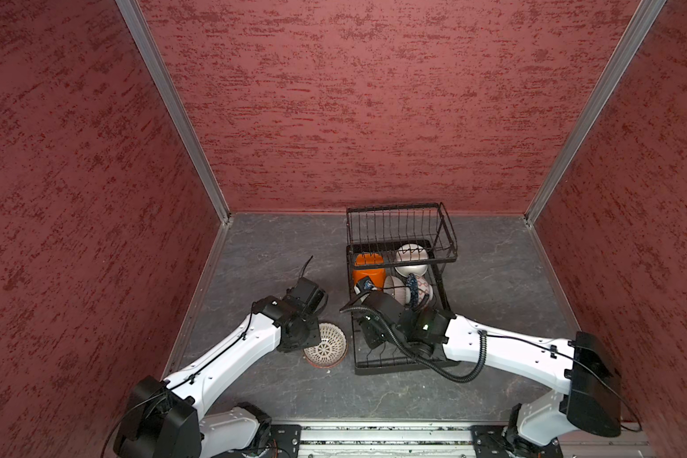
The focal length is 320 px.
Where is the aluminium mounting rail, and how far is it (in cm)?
(320, 443), 76.4 cm
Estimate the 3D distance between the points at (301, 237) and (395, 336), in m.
0.698
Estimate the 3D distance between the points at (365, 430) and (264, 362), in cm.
31.5
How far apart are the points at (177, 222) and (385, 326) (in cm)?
75.0
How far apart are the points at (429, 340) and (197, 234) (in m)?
0.896
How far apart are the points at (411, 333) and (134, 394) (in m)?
0.421
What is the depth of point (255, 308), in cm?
57.8
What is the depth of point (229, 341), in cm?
50.6
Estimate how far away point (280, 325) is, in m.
0.560
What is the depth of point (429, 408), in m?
0.806
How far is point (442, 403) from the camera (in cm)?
81.4
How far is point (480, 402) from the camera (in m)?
0.816
